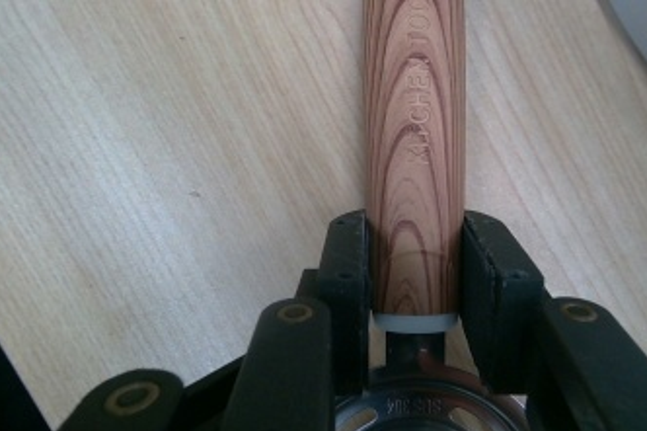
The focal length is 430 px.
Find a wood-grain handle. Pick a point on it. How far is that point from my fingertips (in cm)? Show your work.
Where the fingertips would meet: pixel (421, 258), depth ≈ 11.2 cm
Wood-grain handle: pixel (414, 57), depth ≈ 8.1 cm
Forward = object depth − fingertip depth = 8.1 − 11.2 = -3.1 cm
Right of the fingertips ≈ -0.4 cm
Down from the fingertips ≈ -4.0 cm
Straight-line distance = √(forward² + right² + down²) = √((-3.1)² + (-0.4)² + (-4.0)²) = 5.1 cm
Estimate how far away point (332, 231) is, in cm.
8.7
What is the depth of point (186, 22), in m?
0.10
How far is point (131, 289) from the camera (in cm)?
11.0
